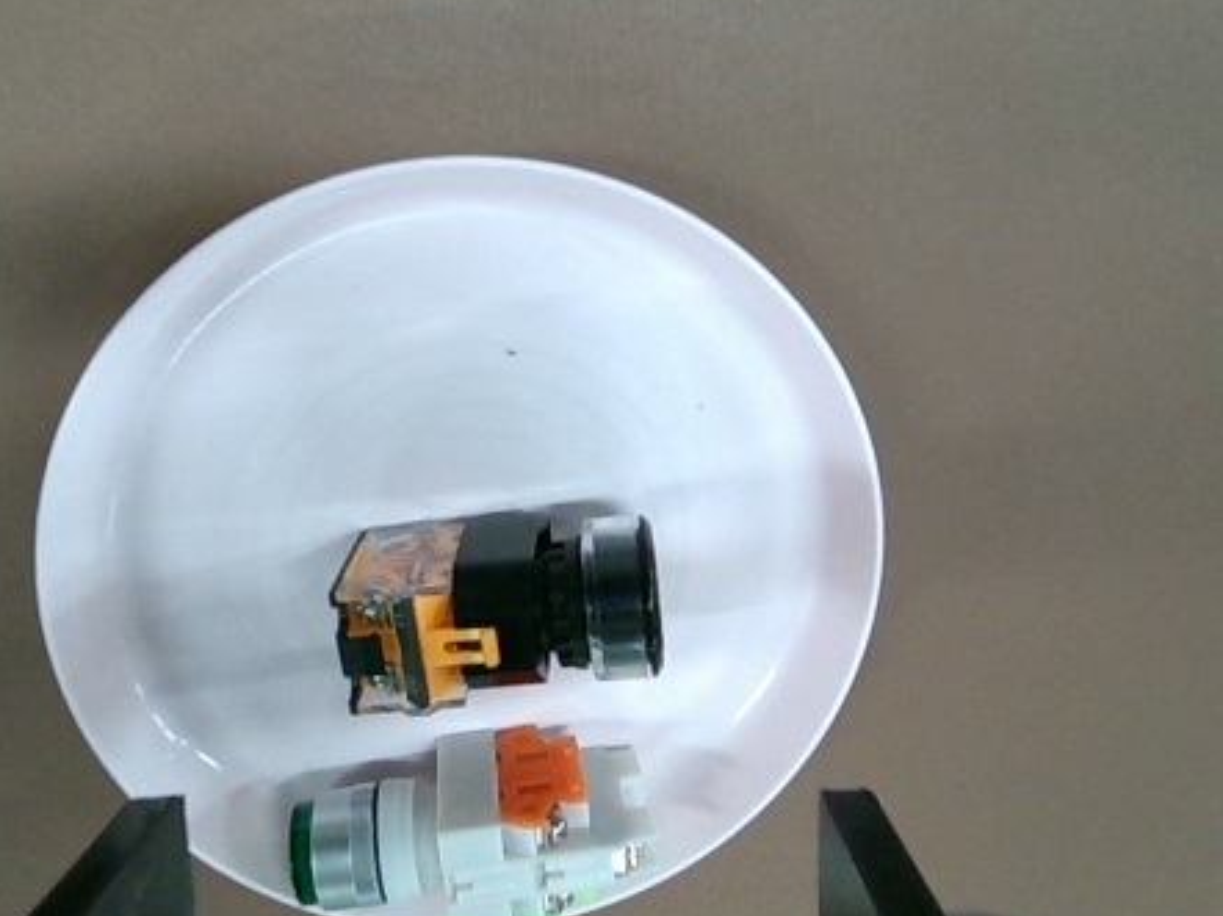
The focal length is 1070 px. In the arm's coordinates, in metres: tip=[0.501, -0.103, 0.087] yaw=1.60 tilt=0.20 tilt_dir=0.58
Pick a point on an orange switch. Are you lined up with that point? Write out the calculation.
Orange switch: at (491, 615)
Spot straight below the gripper: (487, 640)
Error right in the picture ≈ 0.000 m
Error up in the picture ≈ 0.005 m
Picture right, in the arm's axes = (cos(yaw), sin(yaw)) = (cos(1.60), sin(1.60)) = (-0.029, 1.000)
Picture up, in the arm's axes = (-sin(yaw), cos(yaw)) = (-1.000, -0.029)
Move = error right × picture right + error up × picture up = 0.000 × (-0.029, 1.000) + 0.005 × (-1.000, -0.029) = (-0.005, 0.000) m
Goal = tip + move = (0.501, -0.103) + (-0.005, 0.000) = (0.496, -0.103) m
Length of the move = √((-0.005)² + 0.000²) = 0.005 m
Lined up (within 0.02 m)? 0.005 < 0.02, so yes
